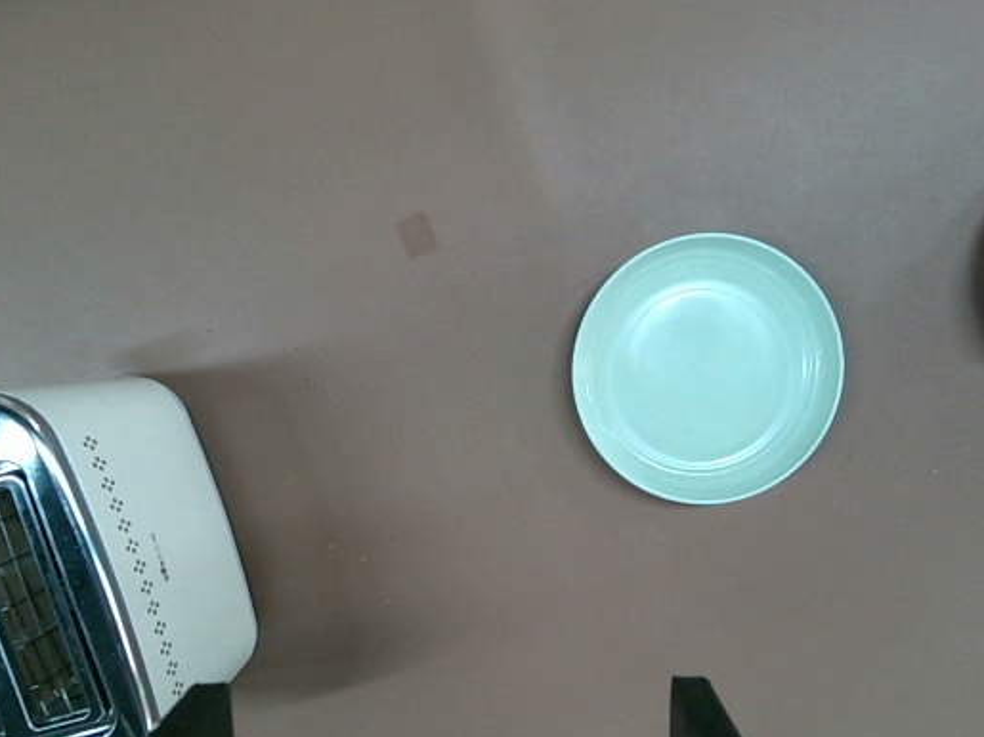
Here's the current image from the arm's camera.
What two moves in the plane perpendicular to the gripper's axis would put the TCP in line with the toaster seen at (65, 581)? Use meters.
It's 0.232 meters left and 0.050 meters down in the gripper's frame.

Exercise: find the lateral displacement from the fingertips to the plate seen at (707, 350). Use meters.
About 0.163 meters right.

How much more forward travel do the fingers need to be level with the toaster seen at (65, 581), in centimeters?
Around 23.9 centimeters forward.

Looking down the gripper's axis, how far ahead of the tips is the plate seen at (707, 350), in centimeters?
I'd say 40.0 centimeters.

